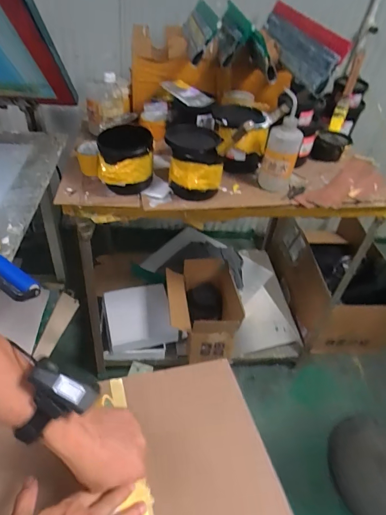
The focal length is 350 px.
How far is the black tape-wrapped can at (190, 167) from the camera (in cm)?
81.6
